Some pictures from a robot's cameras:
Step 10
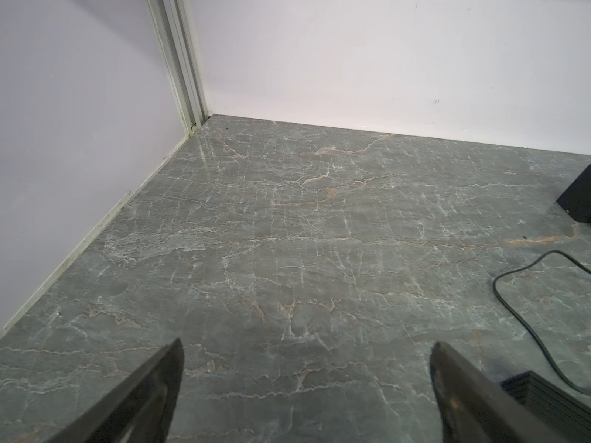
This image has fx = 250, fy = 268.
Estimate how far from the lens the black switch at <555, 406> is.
138 mm
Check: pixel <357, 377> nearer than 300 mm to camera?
Yep
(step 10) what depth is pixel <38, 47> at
228 mm
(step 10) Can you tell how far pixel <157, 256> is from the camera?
234 mm
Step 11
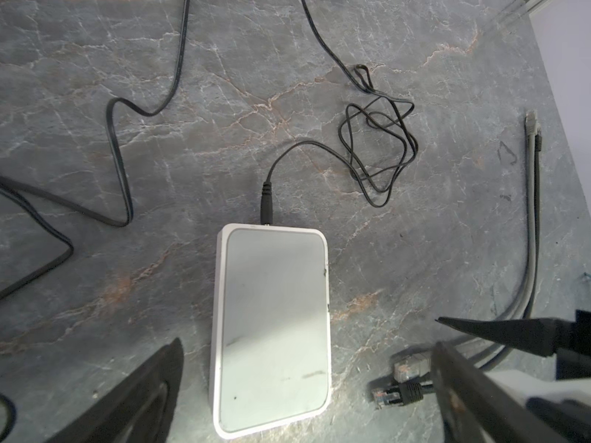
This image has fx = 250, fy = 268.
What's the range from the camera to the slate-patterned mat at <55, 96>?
140 mm
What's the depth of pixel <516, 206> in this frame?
327 mm
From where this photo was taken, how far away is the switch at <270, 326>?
146 mm
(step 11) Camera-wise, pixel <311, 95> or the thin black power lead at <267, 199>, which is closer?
The thin black power lead at <267, 199>
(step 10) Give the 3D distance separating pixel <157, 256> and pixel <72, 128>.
165 mm
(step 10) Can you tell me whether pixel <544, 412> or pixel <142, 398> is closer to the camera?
Pixel <142, 398>
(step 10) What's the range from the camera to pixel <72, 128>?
265 mm
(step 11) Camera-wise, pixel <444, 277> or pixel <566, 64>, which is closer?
Pixel <444, 277>
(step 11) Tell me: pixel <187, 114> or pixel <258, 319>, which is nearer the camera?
Pixel <258, 319>
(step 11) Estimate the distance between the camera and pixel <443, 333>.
231 mm
